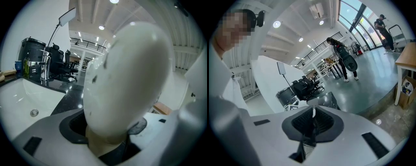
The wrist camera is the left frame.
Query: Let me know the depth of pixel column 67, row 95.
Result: About 19.2 centimetres from the camera.
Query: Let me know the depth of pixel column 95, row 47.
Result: About 506.6 centimetres from the camera.
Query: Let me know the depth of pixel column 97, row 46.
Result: About 511.0 centimetres from the camera.
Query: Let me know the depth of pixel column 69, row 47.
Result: About 278.9 centimetres from the camera.
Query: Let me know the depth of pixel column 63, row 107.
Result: About 12.8 centimetres from the camera.
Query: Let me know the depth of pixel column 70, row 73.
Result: About 177.8 centimetres from the camera.
